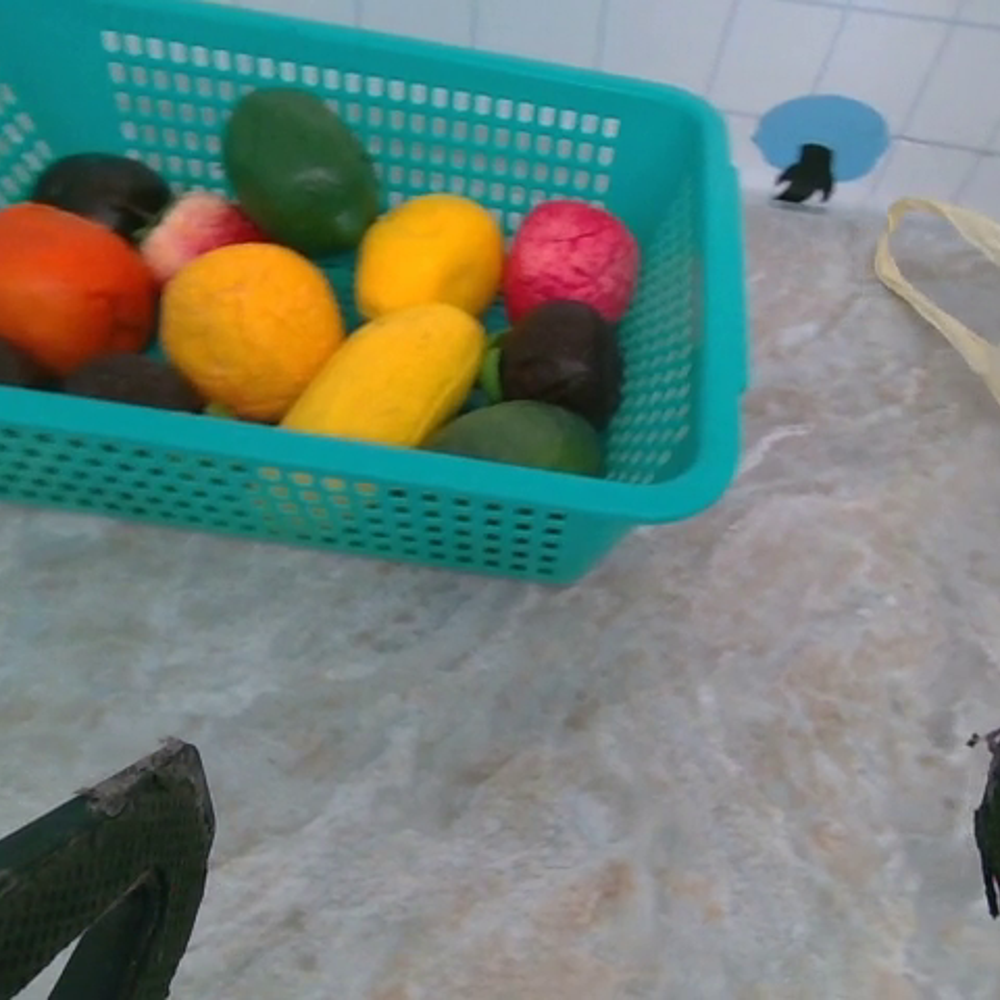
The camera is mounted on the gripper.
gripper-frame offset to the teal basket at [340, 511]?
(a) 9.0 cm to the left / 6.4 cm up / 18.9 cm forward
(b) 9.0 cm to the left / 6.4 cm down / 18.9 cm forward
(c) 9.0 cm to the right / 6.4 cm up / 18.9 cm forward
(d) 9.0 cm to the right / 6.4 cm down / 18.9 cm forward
b
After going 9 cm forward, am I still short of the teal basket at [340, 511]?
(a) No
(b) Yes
b
